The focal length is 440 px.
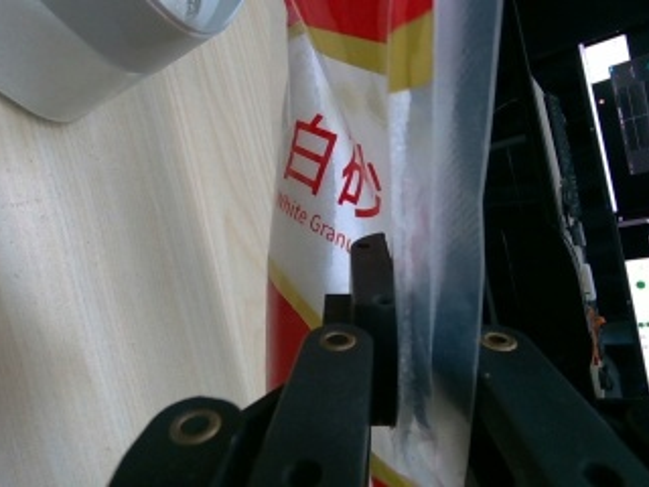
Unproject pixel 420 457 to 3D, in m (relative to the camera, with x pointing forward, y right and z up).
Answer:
(0.075, 0.017, -0.037)

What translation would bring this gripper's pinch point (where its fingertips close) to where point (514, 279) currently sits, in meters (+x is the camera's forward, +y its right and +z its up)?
(1.016, 0.484, -0.085)

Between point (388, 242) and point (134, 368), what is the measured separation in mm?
172

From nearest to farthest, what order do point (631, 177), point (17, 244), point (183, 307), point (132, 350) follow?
1. point (17, 244)
2. point (132, 350)
3. point (183, 307)
4. point (631, 177)

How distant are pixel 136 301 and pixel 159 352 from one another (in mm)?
30

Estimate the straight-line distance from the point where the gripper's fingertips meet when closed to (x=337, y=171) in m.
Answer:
0.038

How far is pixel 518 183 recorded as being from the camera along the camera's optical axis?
5.216 ft

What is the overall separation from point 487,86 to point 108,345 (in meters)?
0.217

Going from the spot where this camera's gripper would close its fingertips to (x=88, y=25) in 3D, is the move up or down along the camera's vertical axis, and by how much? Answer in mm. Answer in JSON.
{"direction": "up", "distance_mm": 83}

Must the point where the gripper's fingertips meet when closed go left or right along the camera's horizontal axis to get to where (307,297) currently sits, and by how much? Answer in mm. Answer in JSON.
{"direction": "left", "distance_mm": 22}

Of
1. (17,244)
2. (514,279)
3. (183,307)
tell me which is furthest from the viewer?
(514,279)

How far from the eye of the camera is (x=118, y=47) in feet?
0.533

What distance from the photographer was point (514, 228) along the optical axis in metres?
1.113

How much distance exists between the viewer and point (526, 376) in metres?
0.064

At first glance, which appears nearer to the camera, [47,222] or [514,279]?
[47,222]

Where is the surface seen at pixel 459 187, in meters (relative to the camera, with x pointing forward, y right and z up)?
(0.064, 0.020, 0.008)

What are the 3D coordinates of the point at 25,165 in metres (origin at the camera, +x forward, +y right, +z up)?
(0.205, -0.133, 0.035)

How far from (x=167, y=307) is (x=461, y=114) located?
0.222 metres

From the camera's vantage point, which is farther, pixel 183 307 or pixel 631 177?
pixel 631 177

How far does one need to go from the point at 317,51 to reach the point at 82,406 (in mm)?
186

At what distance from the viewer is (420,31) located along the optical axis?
6.6 centimetres

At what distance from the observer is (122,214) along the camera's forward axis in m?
0.238

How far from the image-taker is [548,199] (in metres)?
1.132

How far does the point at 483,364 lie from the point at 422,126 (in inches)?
1.51

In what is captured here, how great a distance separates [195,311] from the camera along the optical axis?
0.870 feet

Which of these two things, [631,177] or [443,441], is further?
[631,177]

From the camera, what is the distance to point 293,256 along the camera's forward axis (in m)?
0.154
